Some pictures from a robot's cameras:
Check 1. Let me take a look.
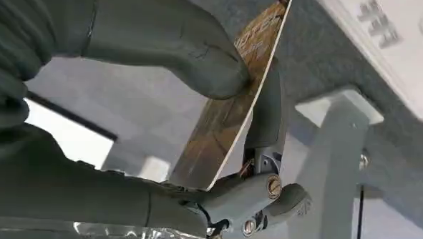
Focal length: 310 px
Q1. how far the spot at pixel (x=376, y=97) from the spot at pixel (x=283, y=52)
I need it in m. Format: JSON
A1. {"result_m": 0.49}

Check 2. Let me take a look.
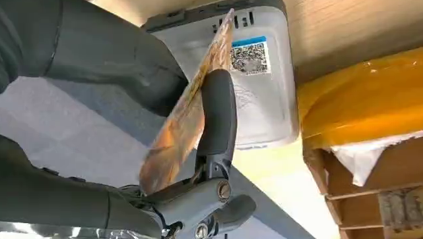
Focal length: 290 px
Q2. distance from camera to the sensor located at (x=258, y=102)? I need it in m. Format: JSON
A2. {"result_m": 0.19}

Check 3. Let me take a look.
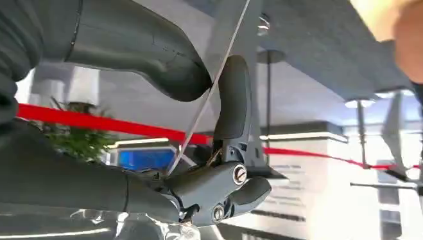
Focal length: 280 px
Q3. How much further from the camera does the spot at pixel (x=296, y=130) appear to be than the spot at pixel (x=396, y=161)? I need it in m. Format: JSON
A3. {"result_m": 2.42}

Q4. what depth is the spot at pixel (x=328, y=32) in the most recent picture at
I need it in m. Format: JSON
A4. {"result_m": 2.08}

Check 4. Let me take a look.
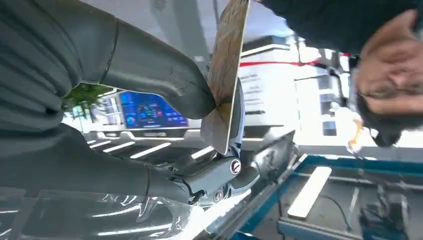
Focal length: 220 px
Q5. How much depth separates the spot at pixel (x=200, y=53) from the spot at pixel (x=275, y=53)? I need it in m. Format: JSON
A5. {"result_m": 3.91}

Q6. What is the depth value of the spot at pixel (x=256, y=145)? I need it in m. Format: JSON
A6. {"result_m": 5.51}

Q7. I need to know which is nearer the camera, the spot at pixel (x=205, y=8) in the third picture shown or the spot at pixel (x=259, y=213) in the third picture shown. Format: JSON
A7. {"result": "spot at pixel (x=205, y=8) in the third picture shown"}

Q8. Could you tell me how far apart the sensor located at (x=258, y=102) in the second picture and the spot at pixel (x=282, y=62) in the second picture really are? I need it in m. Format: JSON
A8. {"result_m": 0.03}

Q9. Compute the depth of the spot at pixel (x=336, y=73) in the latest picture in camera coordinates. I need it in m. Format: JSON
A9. {"result_m": 1.82}

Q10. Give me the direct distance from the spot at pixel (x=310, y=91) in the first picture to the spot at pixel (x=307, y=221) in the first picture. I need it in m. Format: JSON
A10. {"result_m": 0.62}

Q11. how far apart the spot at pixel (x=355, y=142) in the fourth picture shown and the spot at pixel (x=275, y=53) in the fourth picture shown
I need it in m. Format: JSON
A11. {"result_m": 3.96}

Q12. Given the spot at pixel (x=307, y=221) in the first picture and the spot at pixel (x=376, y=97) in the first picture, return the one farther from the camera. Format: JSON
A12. {"result": "spot at pixel (x=376, y=97) in the first picture"}

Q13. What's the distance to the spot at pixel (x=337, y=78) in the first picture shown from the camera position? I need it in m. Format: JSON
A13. {"result_m": 1.34}

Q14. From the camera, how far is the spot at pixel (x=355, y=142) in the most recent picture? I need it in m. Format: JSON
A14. {"result_m": 1.71}

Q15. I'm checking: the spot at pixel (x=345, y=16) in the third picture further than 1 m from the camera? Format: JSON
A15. {"result": true}

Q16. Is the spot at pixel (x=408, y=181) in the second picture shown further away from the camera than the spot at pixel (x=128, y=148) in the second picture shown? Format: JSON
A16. {"result": false}

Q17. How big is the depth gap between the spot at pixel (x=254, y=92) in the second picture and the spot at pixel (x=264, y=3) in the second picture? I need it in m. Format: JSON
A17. {"result_m": 0.03}

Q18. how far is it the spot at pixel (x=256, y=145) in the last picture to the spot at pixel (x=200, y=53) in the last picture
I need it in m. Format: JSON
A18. {"result_m": 4.50}

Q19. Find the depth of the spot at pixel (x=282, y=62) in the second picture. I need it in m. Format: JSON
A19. {"result_m": 0.16}

